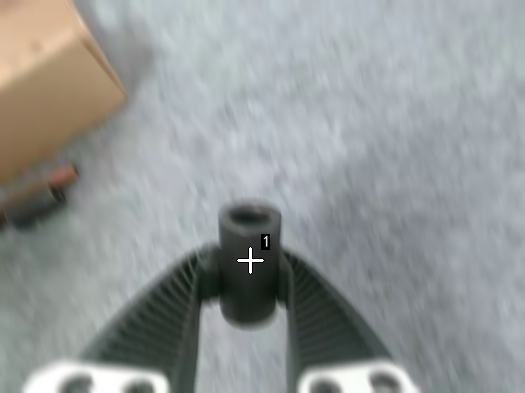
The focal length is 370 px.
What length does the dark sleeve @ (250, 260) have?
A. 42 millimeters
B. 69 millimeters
A. 42 millimeters
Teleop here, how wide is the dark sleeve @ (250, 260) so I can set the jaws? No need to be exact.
21 millimeters
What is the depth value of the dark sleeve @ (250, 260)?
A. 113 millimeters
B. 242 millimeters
A. 113 millimeters
